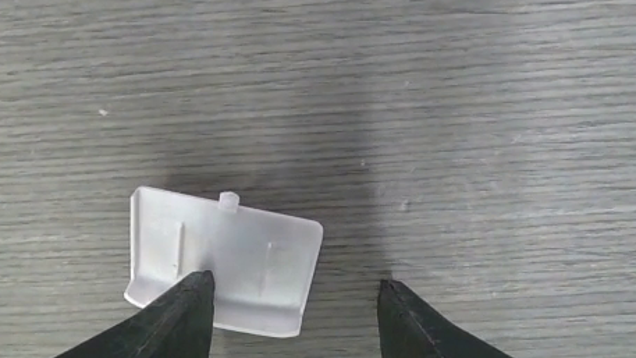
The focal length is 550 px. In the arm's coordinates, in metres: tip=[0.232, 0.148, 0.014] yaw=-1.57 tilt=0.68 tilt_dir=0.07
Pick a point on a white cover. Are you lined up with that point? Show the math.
White cover: at (223, 261)
Where the gripper would land if it went straight down: (293, 290)
Offset right in the image ≈ -0.018 m
Offset up in the image ≈ 0.009 m
Image right, in the arm's axes = (cos(yaw), sin(yaw)) = (cos(-1.57), sin(-1.57)) = (0.001, -1.000)
Image up, in the arm's axes = (-sin(yaw), cos(yaw)) = (1.000, 0.001)
Move = offset right × image right + offset up × image up = -0.018 × (0.001, -1.000) + 0.009 × (1.000, 0.001) = (0.009, 0.018) m
Target = tip + move = (0.232, 0.148) + (0.009, 0.018) = (0.241, 0.166) m
Distance to move = √(0.009² + 0.018²) = 0.02012 m
Lined up (within 0.02 m)? 0.02012 ≥ 0.02, so no
